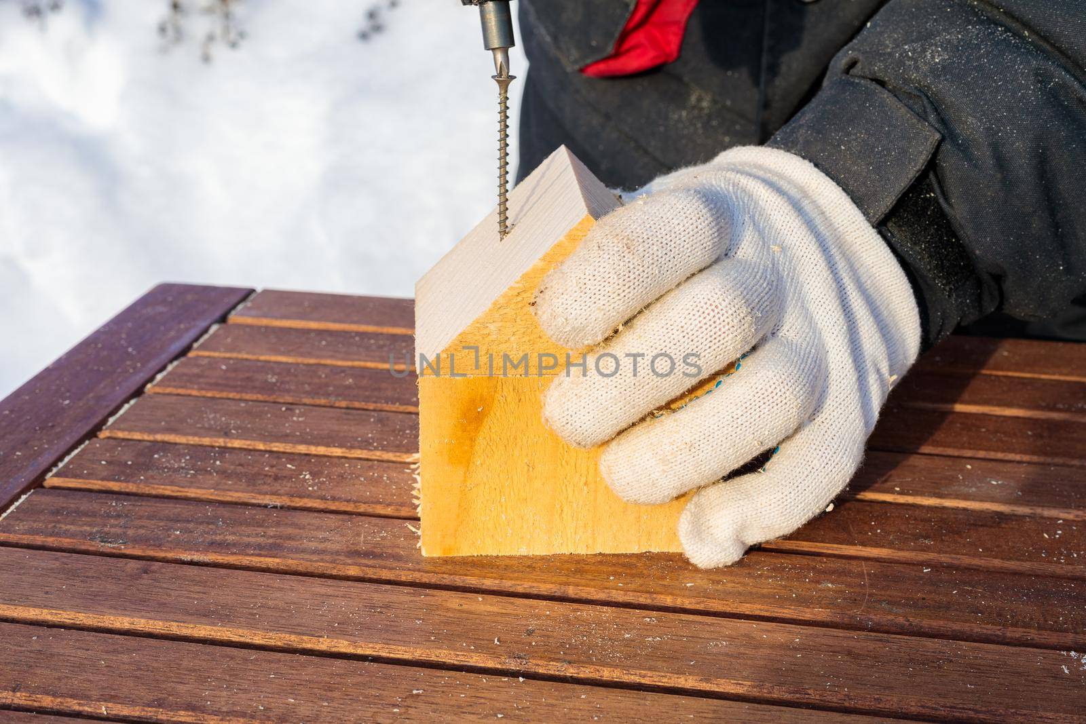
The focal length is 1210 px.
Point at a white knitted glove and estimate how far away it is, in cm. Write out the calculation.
Pixel: (721, 311)
Edge pixels: (689, 555), (776, 151)
Span in the image = √((776 − 689)² + (555 − 151)²) = 413 px
Real span ≈ 14.1 cm
Distance from the camera = focal length × real span / span in the image = 1210 × 14.1 / 413 = 41.3 cm
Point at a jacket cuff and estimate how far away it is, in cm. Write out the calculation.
Pixel: (892, 190)
Edge pixels: (827, 83), (970, 320)
Span in the image = √((970 − 827)² + (320 − 83)²) = 277 px
Real span ≈ 10.6 cm
Distance from the camera = focal length × real span / span in the image = 1210 × 10.6 / 277 = 46.3 cm
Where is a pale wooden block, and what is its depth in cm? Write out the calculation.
Pixel: (499, 412)
Edge pixels: (513, 193), (522, 551)
Span in the image = √((522 − 513)² + (551 − 193)²) = 358 px
Real span ≈ 12.8 cm
Distance from the camera = focal length × real span / span in the image = 1210 × 12.8 / 358 = 43.3 cm
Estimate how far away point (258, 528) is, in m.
0.443
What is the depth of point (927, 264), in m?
0.470
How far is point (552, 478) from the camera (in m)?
0.437
